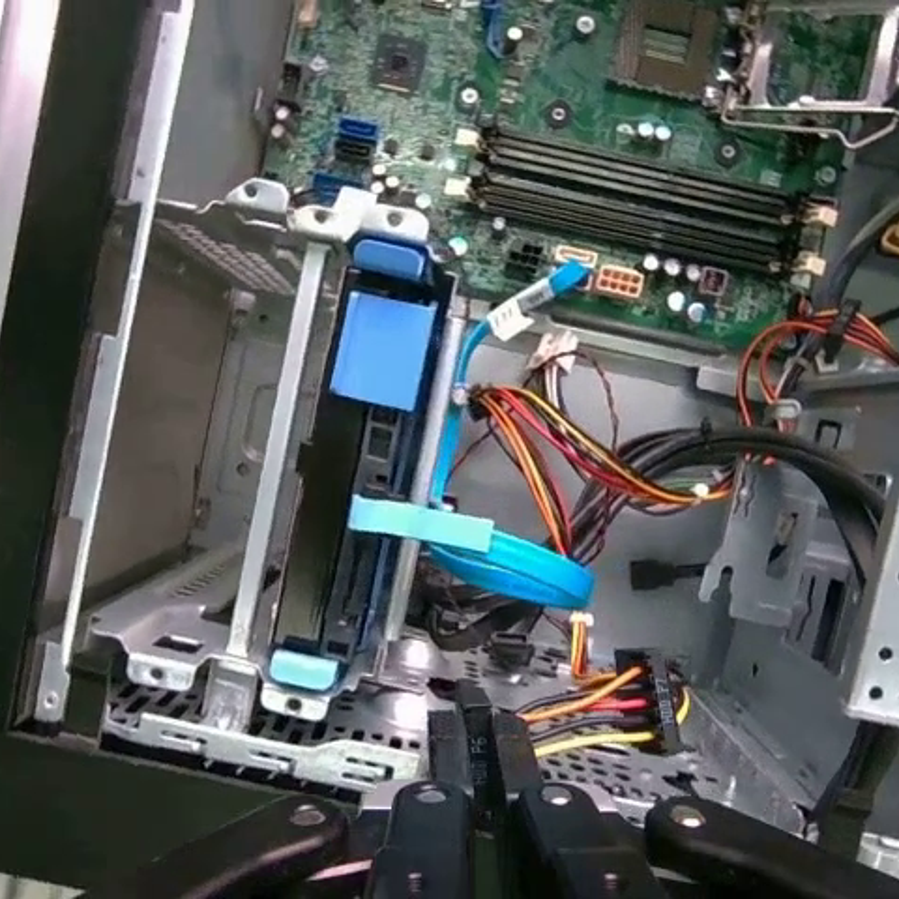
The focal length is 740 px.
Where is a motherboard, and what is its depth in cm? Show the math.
Pixel: (555, 132)
Edge pixels: (274, 107), (836, 187)
Size in pixels = √((836 - 274)² + (187 - 107)²) = 568 px
Physical size ≈ 24.5 cm
Depth = focal length × physical size / size in pixels = 740 × 24.5 / 568 = 31.9 cm
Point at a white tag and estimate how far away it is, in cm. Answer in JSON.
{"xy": [504, 319], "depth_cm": 27.5}
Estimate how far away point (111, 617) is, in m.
0.202
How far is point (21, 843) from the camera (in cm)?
17.6
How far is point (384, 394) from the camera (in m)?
0.186
